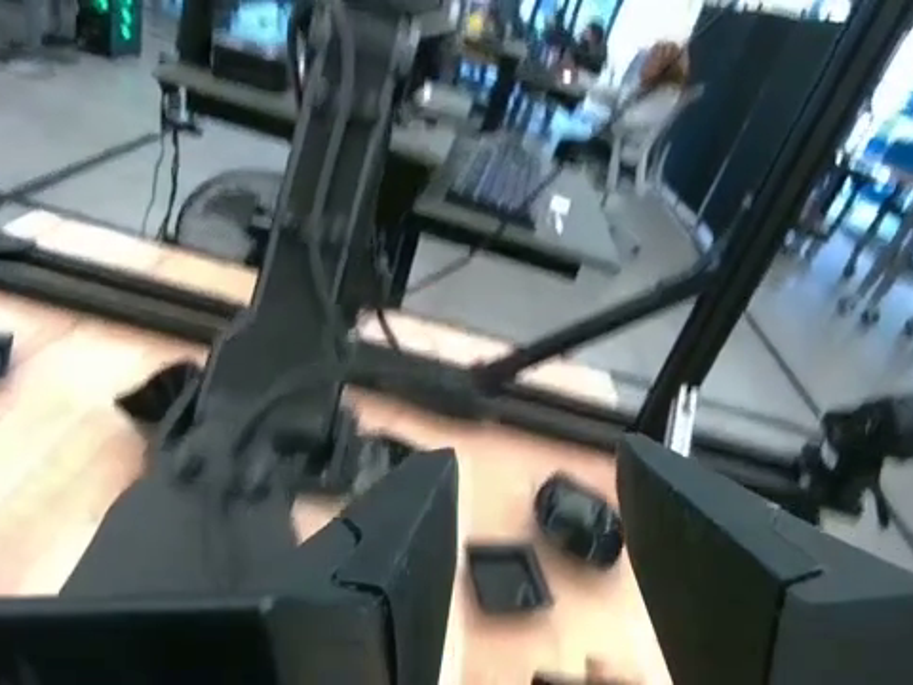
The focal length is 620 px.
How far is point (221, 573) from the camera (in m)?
0.18
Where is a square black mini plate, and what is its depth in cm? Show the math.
Position in the image: (505, 569)
Edge pixels: (472, 579), (544, 579)
Size in the image = 544 − 472 = 72 px
Real size ≈ 5.7 cm
Depth = focal length × real size ÷ size in the image = 620 × 5.7 ÷ 72 = 49.1 cm
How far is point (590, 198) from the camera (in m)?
1.33
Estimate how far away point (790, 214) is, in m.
0.52
